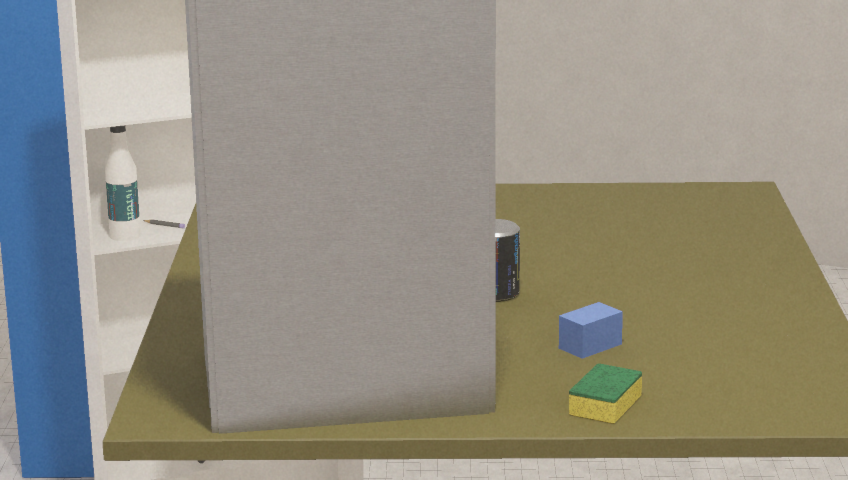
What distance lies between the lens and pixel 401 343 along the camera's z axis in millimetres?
2419

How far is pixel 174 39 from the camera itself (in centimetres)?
368.0

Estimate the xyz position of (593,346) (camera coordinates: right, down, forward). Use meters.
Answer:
(0.239, 0.150, 2.647)

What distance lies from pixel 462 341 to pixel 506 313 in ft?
1.24

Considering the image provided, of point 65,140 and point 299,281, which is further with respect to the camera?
point 65,140

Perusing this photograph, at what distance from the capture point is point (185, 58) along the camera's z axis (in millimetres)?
3700

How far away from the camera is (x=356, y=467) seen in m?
3.99

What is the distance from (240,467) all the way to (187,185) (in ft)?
2.14

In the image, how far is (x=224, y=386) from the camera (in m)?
2.40

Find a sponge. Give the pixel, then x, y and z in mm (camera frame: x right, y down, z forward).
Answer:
(605, 393), at (236, 199, 2442)

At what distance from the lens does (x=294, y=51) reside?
89.37 inches

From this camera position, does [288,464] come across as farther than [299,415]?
Yes

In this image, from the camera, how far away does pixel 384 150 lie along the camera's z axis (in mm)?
2329

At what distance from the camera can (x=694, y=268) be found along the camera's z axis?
2.97m

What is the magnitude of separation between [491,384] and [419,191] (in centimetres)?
28.8

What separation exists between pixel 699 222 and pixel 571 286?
1.230ft

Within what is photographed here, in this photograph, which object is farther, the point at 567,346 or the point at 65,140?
the point at 65,140

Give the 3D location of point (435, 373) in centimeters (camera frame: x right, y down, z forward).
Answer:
(1.5, 17.3, 244.1)
